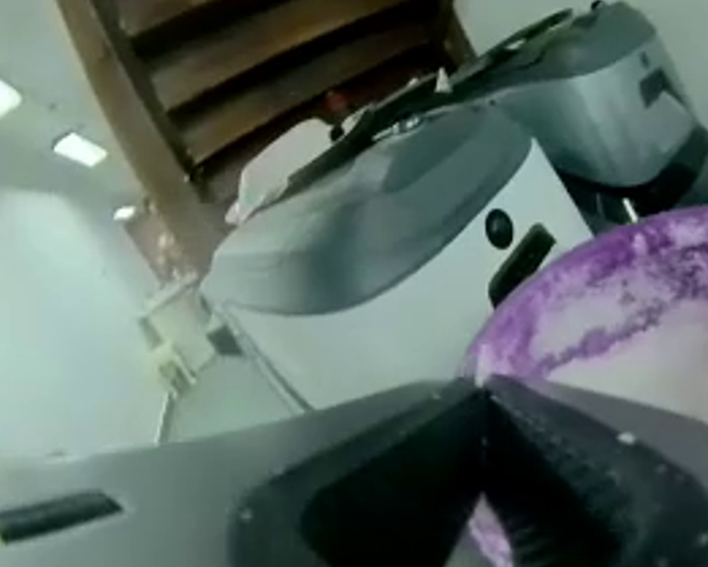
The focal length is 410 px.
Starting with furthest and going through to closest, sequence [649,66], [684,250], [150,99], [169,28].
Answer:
[150,99], [169,28], [649,66], [684,250]

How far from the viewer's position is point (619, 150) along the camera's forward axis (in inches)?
28.73

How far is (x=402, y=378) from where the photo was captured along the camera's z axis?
472mm

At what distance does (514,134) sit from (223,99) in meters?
1.204

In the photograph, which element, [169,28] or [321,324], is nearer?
[321,324]

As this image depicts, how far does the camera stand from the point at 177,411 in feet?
12.162

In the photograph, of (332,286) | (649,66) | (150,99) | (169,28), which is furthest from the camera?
(150,99)

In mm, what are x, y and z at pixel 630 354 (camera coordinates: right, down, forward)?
(146, 47, 193)

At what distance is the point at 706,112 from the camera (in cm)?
82.3

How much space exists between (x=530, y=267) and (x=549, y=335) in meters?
0.345

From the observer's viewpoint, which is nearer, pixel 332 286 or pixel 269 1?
pixel 332 286

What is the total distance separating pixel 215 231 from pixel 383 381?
1.207 meters

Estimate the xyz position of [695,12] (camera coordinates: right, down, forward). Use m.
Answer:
(0.879, -0.696, 0.658)

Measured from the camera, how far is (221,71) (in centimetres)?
118.9

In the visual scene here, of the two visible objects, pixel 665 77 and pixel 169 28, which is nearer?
pixel 665 77

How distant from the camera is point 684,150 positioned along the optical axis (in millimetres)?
773

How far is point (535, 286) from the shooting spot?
0.622 feet

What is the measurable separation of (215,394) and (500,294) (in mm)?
3398

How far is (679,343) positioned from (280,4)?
1442 millimetres

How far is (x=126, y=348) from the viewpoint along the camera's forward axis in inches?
147.10

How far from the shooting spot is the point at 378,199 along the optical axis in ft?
1.455

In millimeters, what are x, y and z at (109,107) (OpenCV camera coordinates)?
(-829, -515, 1244)

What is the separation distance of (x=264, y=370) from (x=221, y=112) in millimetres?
1057
